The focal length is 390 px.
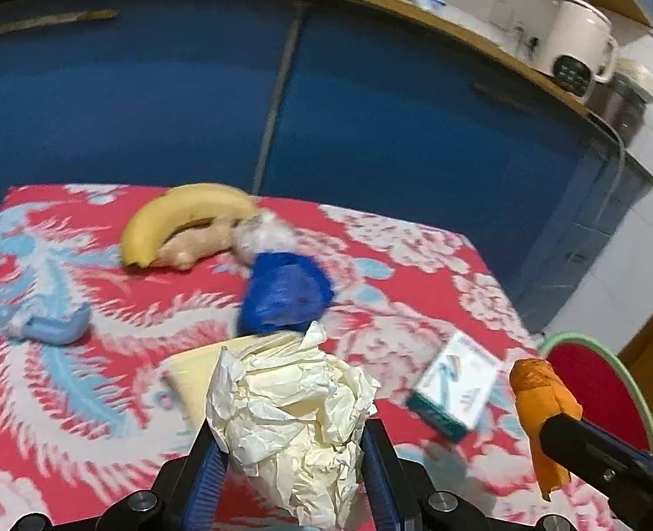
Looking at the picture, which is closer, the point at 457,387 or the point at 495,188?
the point at 457,387

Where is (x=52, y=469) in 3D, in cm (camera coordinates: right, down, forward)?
(-14.4, 10.2, 14.4)

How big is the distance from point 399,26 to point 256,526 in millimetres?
553

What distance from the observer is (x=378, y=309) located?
1.068ft

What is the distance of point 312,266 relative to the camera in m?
0.299

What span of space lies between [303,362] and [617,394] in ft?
1.767

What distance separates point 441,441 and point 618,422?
391mm

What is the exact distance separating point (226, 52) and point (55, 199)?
253 mm

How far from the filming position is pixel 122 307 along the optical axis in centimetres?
24.8

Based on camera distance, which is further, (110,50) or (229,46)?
(229,46)

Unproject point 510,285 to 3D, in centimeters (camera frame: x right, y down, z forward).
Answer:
(51.3, 3.9, 99.5)

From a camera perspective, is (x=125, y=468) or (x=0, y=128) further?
(x=0, y=128)

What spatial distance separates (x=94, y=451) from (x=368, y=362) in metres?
0.192

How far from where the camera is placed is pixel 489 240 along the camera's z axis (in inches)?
32.45

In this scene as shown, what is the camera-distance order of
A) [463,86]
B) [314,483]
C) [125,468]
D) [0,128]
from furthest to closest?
[463,86]
[0,128]
[125,468]
[314,483]

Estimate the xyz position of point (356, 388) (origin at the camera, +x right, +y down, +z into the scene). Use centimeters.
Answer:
(0.9, 3.7, 11.2)

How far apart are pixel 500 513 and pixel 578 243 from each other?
3.533ft

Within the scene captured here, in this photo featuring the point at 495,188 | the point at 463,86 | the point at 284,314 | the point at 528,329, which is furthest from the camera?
the point at 528,329

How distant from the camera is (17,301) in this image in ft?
0.725

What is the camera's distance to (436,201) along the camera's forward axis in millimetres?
687

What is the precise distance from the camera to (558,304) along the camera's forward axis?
4.091 feet

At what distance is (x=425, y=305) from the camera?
35.2 centimetres

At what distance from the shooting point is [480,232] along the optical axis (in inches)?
31.21
